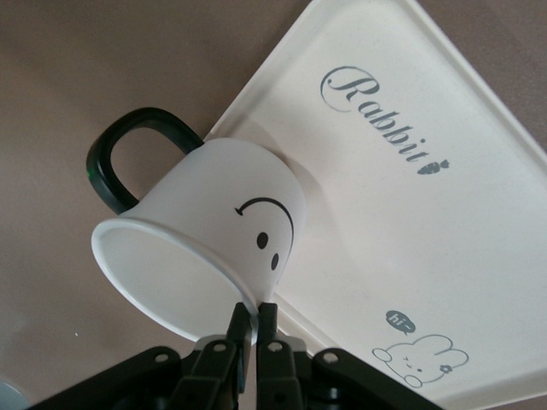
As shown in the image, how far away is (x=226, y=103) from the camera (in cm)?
20.8

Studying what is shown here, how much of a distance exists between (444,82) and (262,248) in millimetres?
126

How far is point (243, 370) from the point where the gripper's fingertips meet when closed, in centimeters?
3.2

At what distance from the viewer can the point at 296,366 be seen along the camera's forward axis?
0.116 meters

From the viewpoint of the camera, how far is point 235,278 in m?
0.138

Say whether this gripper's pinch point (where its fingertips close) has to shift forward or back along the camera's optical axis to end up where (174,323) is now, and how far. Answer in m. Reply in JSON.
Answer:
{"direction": "forward", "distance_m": 0.024}

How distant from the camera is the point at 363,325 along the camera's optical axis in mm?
271

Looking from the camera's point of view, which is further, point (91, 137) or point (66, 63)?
point (91, 137)

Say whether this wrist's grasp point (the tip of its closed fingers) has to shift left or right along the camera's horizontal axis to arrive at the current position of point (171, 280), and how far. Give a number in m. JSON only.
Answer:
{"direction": "left", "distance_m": 0.052}

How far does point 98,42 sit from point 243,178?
0.454ft

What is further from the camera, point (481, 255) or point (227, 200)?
point (481, 255)

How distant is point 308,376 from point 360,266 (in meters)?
0.141

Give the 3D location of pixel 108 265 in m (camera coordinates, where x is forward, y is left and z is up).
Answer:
(0.172, 0.088, -0.030)

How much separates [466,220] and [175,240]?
17.4cm

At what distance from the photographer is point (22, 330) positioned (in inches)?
17.06

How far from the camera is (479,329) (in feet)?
0.795

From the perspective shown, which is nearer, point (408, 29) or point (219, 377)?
point (219, 377)

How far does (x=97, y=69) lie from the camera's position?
0.219 meters

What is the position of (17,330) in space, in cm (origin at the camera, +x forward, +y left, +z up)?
(43.7, 34.4, -16.3)

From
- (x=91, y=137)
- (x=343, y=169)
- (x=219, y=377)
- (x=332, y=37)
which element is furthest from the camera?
(x=91, y=137)

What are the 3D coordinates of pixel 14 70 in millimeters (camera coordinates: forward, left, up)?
(235, 187, 99)

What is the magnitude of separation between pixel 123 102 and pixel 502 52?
0.225 m

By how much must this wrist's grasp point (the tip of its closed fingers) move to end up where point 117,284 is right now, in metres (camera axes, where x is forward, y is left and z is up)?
(0.015, 0.076, 0.021)

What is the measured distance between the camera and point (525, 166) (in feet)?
0.590

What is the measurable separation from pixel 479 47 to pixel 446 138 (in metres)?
0.046

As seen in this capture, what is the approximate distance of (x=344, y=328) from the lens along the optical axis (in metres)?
0.279

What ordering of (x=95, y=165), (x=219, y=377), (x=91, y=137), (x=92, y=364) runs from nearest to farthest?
1. (x=219, y=377)
2. (x=95, y=165)
3. (x=91, y=137)
4. (x=92, y=364)
